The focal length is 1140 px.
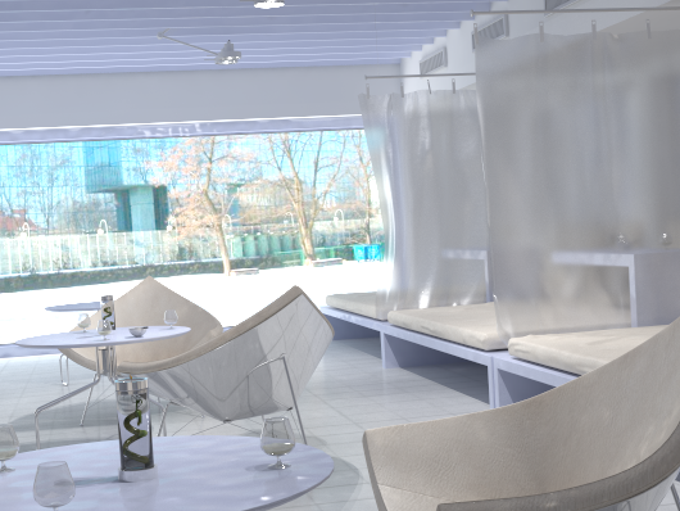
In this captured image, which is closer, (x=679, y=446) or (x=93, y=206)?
(x=679, y=446)

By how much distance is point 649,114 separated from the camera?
573cm

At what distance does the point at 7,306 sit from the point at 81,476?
993 cm

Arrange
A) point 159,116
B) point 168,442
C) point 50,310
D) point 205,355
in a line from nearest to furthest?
point 168,442 → point 205,355 → point 50,310 → point 159,116

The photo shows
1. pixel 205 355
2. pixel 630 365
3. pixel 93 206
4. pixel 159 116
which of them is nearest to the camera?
pixel 630 365

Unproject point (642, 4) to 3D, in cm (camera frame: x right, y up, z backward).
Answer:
(158, 131, -603)

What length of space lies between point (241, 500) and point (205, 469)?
283 millimetres

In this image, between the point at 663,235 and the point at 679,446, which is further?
the point at 663,235

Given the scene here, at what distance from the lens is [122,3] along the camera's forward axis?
289 inches

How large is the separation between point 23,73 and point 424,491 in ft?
26.5

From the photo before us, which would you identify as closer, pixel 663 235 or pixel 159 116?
pixel 663 235

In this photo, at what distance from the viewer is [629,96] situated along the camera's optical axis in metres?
5.70

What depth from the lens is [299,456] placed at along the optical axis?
2232 mm

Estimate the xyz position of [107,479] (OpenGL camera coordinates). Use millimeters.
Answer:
(-437, -421, -2120)

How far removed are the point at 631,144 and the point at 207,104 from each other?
17.5ft

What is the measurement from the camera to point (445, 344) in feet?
20.7

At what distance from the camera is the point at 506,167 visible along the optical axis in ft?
18.3

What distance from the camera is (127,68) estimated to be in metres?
10.1

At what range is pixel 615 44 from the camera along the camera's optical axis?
5.72 metres

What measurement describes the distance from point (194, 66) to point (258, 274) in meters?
2.76

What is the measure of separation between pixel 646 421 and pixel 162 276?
981 cm

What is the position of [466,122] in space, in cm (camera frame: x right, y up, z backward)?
(87, 91, -785)

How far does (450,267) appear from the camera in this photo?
7.86 m
